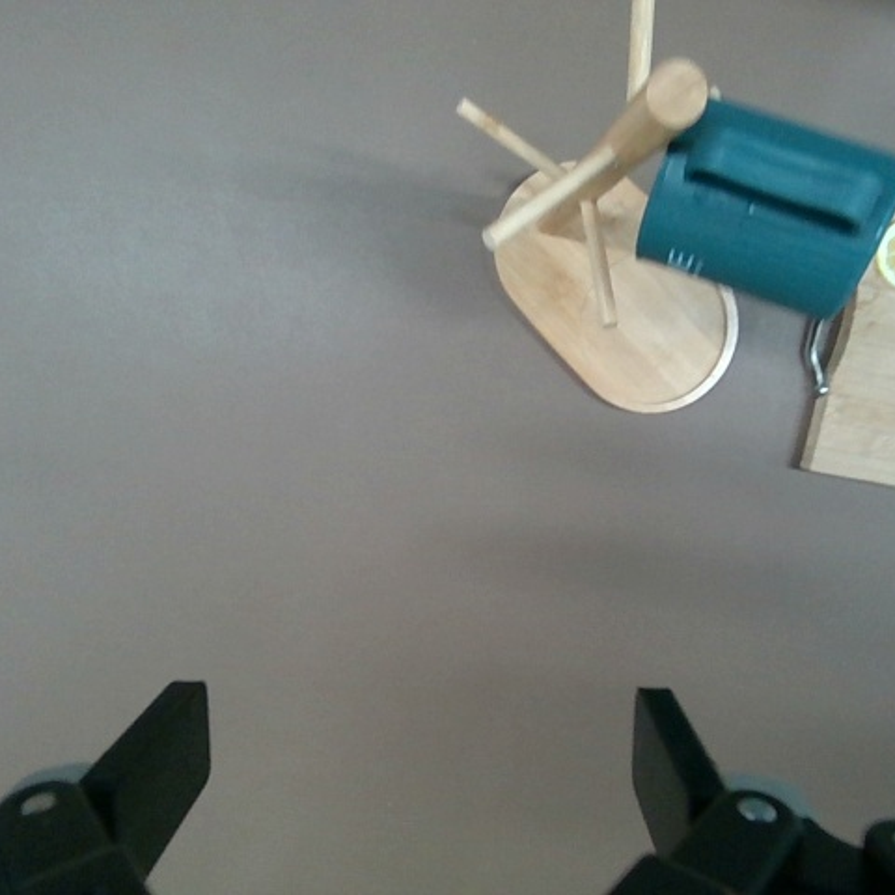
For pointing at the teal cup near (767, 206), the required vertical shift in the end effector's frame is up.
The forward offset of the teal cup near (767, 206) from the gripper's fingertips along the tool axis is 15.3 centimetres.
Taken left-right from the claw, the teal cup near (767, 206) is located 13.6 centimetres to the right.
